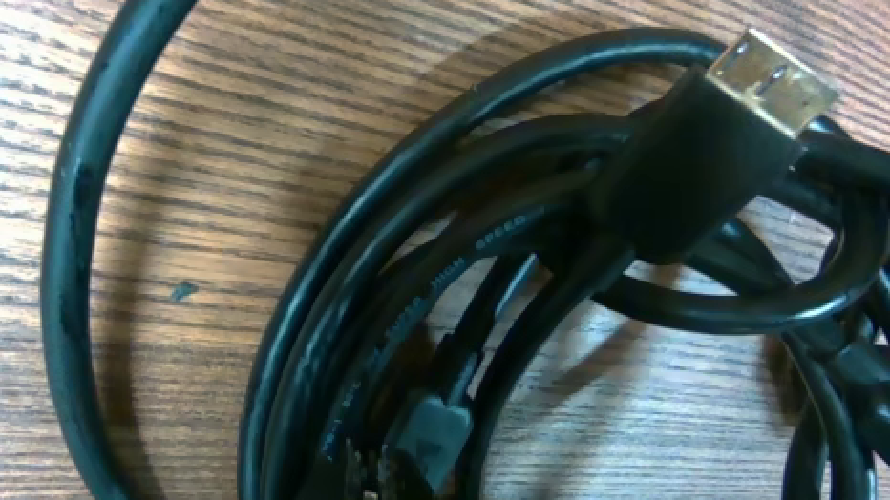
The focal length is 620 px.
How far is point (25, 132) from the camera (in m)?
0.081
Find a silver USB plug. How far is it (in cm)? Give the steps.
Pixel: (759, 75)
Opposite edges: (725, 50), (815, 115)
Apparent size = sqrt((815 - 725)**2 + (115 - 50)**2) = 111 px
True size ~ 1.2 cm
Depth = focal length * true size / apparent size = 620 * 1.2 / 111 = 6.7 cm
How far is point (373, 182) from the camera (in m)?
0.094
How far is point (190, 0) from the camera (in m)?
0.073
